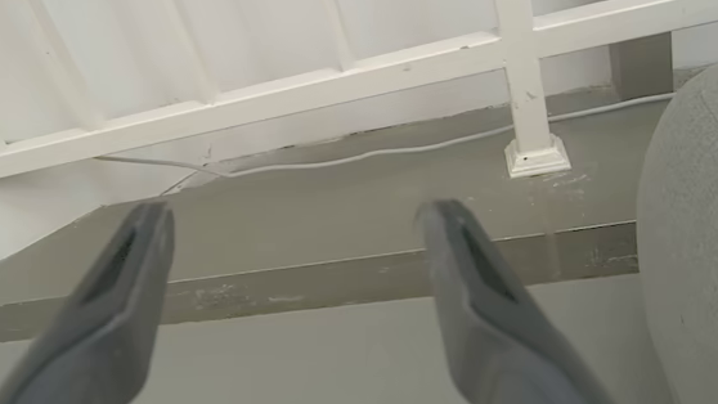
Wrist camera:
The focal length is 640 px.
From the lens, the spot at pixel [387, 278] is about 77.9 cm away.
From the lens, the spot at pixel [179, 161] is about 107.3 cm away.
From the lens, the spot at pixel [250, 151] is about 110.3 cm away.
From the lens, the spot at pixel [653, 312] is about 50.7 cm away.
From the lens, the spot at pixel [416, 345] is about 73.0 cm away.
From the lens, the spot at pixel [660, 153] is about 46.5 cm away.
